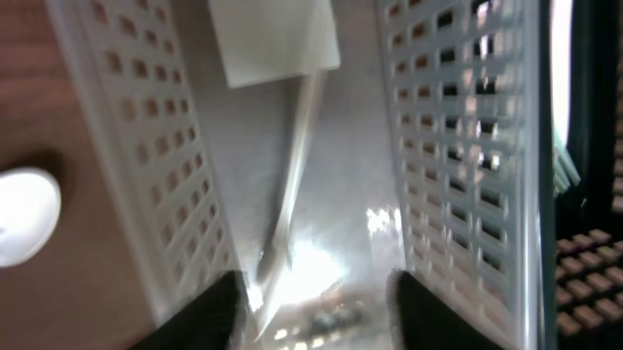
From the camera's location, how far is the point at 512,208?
4.38 inches

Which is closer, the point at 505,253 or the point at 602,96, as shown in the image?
the point at 505,253

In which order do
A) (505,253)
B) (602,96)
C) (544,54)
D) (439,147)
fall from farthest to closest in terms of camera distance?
(602,96)
(439,147)
(505,253)
(544,54)

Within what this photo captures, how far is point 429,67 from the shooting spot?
5.44 inches

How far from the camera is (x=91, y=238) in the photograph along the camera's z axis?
0.559 feet

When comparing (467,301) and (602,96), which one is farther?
(602,96)

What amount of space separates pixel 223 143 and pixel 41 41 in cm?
9.4

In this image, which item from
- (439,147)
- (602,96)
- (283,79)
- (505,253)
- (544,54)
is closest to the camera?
(544,54)

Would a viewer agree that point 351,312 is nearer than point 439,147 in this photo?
No

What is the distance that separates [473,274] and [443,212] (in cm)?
3.0

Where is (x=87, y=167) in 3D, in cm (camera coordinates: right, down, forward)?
(-11.7, -0.4, 16.2)

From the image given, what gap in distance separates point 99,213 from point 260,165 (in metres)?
0.090

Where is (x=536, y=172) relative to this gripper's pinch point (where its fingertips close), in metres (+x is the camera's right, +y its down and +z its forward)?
(0.075, -0.035, 0.008)

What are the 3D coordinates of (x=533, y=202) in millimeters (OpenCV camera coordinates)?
(75, 9, 107)

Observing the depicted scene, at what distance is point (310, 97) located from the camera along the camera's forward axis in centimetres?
16.9

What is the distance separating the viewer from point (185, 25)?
0.503 feet

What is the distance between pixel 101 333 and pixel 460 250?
20.4 cm

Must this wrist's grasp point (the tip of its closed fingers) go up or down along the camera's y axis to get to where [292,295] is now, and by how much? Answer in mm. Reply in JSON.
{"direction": "down", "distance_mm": 41}

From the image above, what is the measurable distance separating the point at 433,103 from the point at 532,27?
51 millimetres

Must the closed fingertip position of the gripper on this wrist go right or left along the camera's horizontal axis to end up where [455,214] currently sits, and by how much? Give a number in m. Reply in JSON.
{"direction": "right", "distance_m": 0.065}

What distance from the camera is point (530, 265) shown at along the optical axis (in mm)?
113

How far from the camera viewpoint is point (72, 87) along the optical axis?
15.3 cm

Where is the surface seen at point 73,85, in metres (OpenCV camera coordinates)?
(-0.117, -0.044, 0.153)

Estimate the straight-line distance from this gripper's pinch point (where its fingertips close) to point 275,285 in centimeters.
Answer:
10.5

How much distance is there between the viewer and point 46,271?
0.170 metres

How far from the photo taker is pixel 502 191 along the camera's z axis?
0.114 m

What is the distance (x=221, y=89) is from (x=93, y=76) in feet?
0.202
